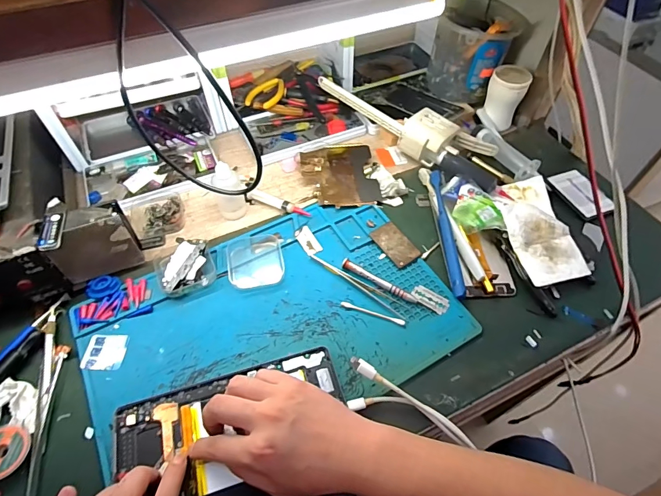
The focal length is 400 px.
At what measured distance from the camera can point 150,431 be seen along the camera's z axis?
36.2cm

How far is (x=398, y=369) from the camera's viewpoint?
398 mm

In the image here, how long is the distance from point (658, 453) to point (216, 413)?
143.3cm

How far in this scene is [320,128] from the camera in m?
0.630

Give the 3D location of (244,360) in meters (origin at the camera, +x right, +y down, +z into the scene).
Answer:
(-0.087, 0.115, 0.405)

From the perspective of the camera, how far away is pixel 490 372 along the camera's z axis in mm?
399

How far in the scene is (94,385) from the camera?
389mm

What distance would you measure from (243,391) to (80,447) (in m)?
0.166

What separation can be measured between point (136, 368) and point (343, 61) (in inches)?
20.41

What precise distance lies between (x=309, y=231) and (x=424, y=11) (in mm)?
266

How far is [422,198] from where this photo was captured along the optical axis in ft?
1.765

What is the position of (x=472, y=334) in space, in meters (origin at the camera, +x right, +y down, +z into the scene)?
(0.151, 0.092, 0.420)

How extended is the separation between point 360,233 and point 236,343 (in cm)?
19.9

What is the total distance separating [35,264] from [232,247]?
196 millimetres

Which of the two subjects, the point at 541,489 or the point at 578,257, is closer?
the point at 541,489

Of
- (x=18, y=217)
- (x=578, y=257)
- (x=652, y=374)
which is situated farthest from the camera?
(x=652, y=374)

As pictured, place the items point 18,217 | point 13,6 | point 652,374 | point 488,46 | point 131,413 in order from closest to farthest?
point 13,6 → point 131,413 → point 18,217 → point 488,46 → point 652,374

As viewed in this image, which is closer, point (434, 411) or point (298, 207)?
point (434, 411)

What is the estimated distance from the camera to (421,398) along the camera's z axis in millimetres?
383

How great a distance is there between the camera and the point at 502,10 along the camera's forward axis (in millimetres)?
601

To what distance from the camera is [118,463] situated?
1.132 feet

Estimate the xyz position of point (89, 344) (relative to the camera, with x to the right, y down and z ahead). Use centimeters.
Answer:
(-25.0, 10.0, 41.2)
